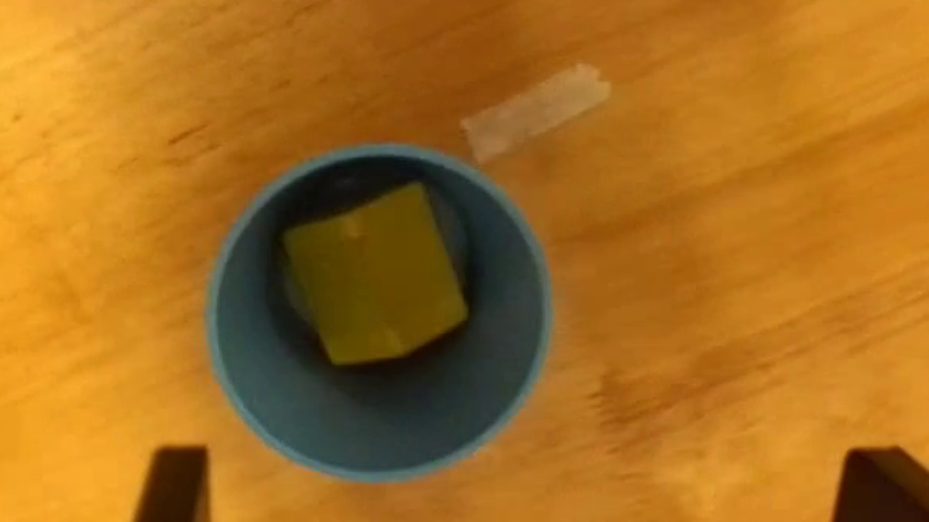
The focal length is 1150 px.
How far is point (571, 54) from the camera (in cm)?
33.5
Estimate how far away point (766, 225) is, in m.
0.347
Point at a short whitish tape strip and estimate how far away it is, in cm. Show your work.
Pixel: (536, 110)
Edges: (469, 144), (602, 77)
Apparent span = √((602 - 469)² + (144 - 77)²) = 149 px
True span ≈ 4.3 cm
Distance from the camera = focal length · true span / apparent span = 1150 · 4.3 / 149 = 33.2 cm
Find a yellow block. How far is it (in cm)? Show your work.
Pixel: (376, 274)
Edges: (345, 211), (401, 357)
Apparent span = √((401 - 345)² + (357 - 211)²) = 156 px
True span ≈ 4.2 cm
Distance from the camera = focal length · true span / apparent span = 1150 · 4.2 / 156 = 31.0 cm
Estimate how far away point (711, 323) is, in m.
0.356
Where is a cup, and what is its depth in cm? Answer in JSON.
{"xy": [384, 426], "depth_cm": 29.2}
